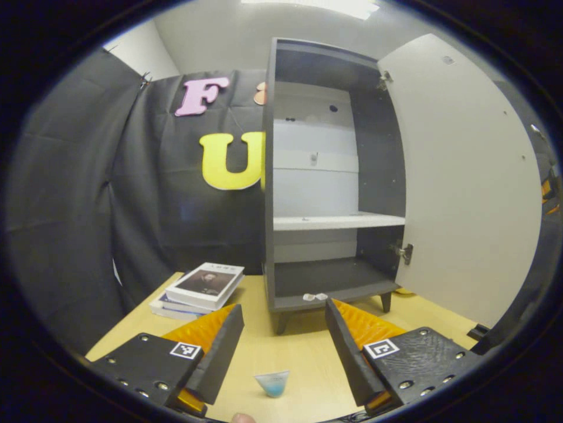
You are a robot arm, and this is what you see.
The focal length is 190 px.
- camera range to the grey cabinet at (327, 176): 68.3 centimeters
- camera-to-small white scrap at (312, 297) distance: 39.2 centimeters
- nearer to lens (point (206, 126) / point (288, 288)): Point (288, 288)
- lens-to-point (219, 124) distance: 82.5 centimeters
